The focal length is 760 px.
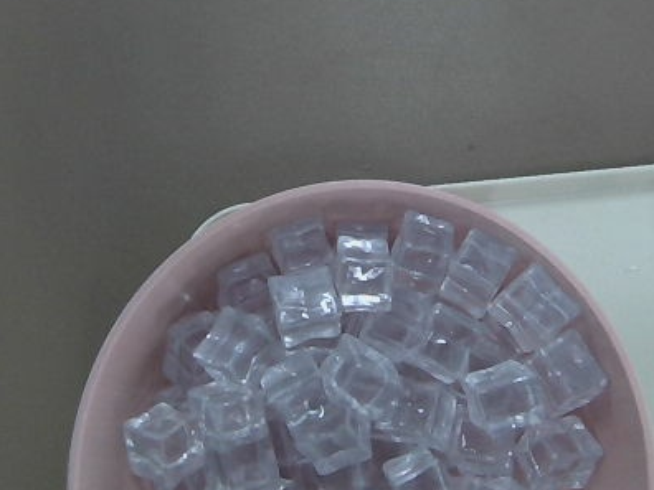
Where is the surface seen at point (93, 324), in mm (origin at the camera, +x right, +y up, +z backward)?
(-112, -38, -378)

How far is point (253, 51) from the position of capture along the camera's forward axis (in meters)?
0.401

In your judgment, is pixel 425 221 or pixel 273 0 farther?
pixel 273 0

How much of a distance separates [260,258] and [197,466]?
82mm

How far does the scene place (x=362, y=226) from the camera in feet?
0.987

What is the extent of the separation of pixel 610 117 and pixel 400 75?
0.366ft

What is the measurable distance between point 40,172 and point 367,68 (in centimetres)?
17.5

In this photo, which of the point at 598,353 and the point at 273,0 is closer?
the point at 598,353

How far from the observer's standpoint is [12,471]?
366 mm

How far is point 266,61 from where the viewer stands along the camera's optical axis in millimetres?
400

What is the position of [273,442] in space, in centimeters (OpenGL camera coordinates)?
(-2.1, -7.7, -30.6)

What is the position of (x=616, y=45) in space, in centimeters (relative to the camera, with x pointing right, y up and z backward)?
(15.5, 10.7, -39.4)

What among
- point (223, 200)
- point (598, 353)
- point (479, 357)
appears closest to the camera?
point (598, 353)

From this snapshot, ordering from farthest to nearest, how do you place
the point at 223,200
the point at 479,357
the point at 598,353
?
the point at 223,200 → the point at 479,357 → the point at 598,353

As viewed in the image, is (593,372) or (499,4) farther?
(499,4)

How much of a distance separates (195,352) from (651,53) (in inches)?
11.04

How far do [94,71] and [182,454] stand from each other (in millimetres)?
210

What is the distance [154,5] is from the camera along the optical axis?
0.409 meters

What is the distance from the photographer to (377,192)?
0.290m

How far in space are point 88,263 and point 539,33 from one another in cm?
26.1

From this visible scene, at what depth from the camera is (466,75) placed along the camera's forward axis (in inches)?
15.53

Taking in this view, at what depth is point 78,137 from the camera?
15.60 inches

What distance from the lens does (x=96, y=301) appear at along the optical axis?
1.246 feet
